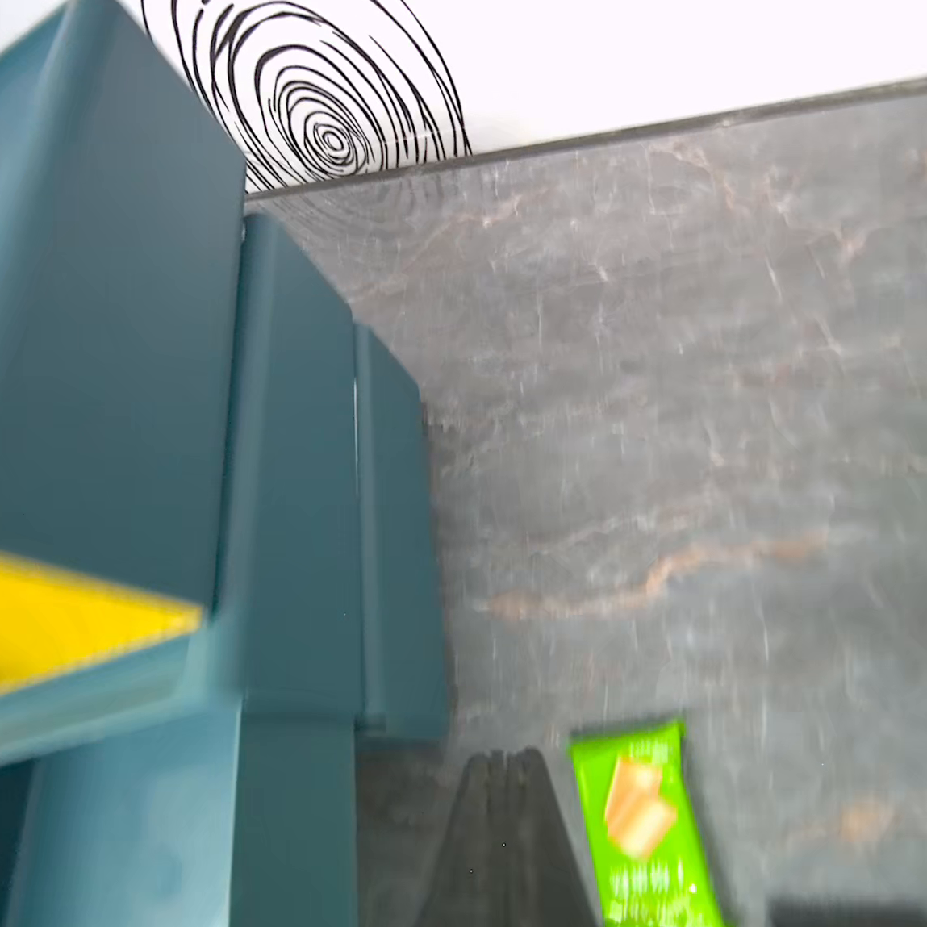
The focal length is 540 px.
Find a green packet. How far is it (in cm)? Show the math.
Position in the image: (644, 841)
Opposite edges: (592, 855), (698, 835)
Apparent size = √((698 - 592)² + (855 - 835)²) = 108 px
Real size ≈ 4.3 cm
Depth = focal length · real size / apparent size = 540 · 4.3 / 108 = 21.5 cm
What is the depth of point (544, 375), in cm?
34.2
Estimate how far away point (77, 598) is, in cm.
13.1
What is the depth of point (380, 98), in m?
0.482
